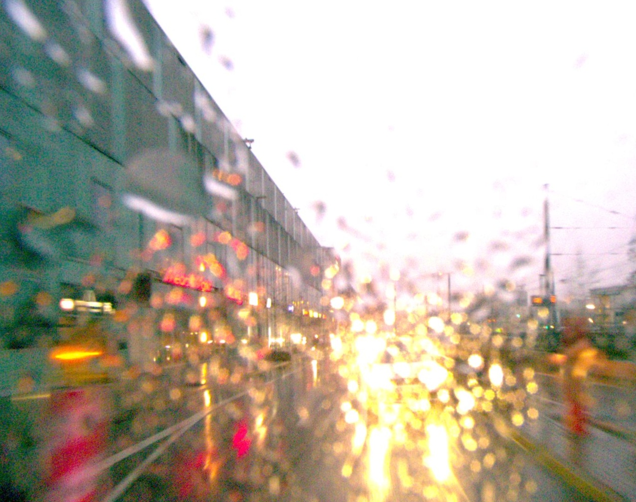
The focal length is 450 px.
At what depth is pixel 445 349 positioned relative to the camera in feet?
55.4

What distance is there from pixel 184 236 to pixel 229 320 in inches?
334

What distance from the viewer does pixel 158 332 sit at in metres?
23.1

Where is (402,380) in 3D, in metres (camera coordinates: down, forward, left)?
(2.96, 9.91, -1.99)

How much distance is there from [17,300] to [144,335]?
23.7ft

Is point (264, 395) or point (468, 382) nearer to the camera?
point (468, 382)

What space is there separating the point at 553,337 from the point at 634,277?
62.2 m

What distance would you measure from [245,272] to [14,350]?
23.2 m

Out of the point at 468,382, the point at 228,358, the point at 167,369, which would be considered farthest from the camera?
the point at 228,358

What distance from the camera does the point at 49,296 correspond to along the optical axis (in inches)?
637

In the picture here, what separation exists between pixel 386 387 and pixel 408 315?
68.4 inches

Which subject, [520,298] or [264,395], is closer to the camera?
[264,395]

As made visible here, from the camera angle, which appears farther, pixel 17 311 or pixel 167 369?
pixel 167 369

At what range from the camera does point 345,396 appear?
12.3 m

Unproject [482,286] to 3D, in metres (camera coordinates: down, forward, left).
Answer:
(3.10, 39.74, -15.18)

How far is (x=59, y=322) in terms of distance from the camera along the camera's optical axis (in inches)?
646

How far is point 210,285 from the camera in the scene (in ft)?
95.9

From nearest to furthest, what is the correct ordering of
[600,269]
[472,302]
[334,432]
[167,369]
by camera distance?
[334,432] → [600,269] → [167,369] → [472,302]

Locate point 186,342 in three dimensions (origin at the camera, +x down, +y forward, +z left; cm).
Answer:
(515, 2565, 719)

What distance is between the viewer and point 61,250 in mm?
17159

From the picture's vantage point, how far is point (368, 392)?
33.2 ft

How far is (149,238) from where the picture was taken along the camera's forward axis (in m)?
23.0

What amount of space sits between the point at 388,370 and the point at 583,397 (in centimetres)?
558
